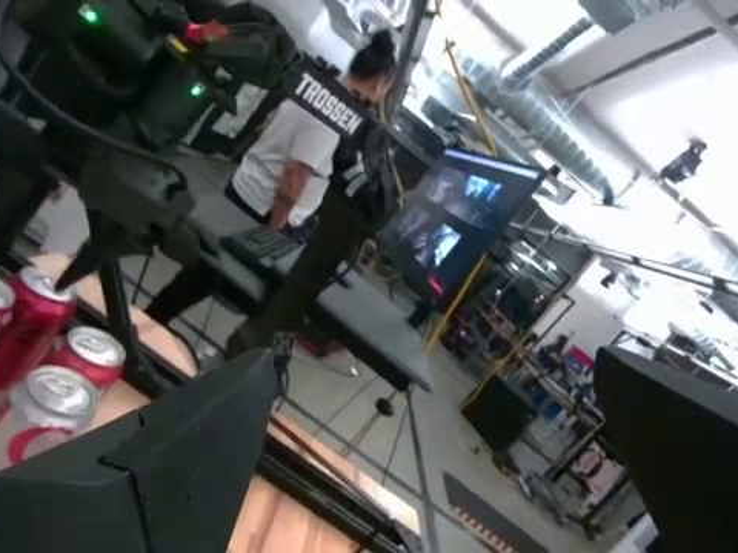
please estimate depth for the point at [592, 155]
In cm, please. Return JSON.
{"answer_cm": 456.5}
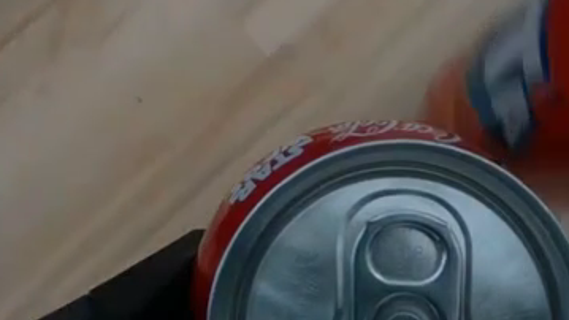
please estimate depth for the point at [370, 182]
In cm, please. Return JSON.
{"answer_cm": 7.5}
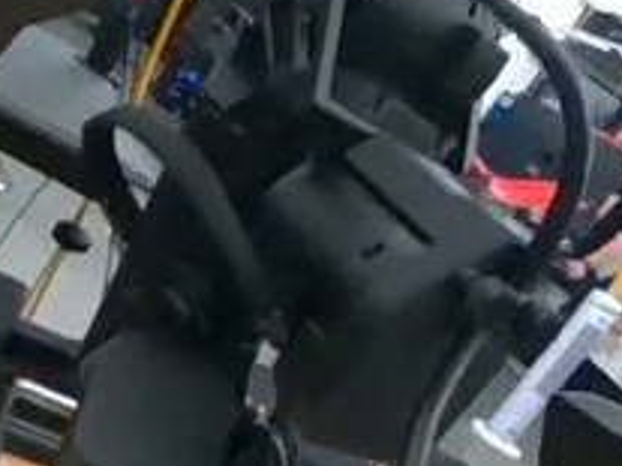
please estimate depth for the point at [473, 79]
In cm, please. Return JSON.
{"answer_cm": 31.9}
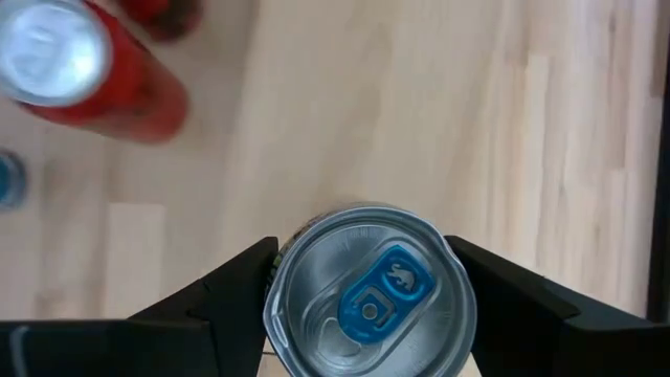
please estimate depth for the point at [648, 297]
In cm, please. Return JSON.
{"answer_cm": 34.9}
